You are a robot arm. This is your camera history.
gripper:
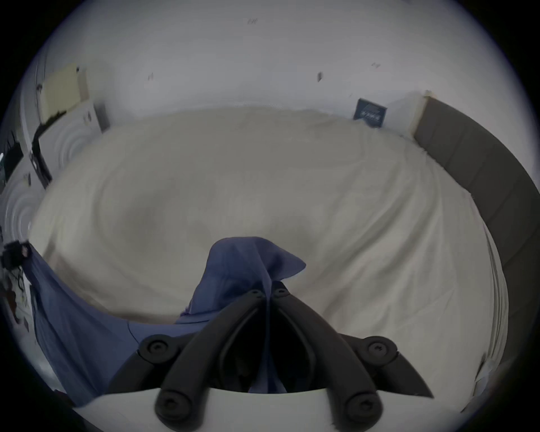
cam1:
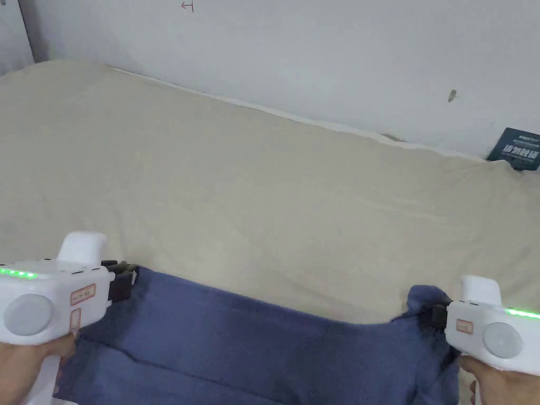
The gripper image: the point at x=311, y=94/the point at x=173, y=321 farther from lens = The point at x=311, y=94.
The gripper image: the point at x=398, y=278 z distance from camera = 0.15 metres.
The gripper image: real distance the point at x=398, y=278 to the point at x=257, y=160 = 0.30 metres.
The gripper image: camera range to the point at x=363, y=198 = 0.23 metres.
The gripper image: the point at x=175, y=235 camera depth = 0.18 metres.
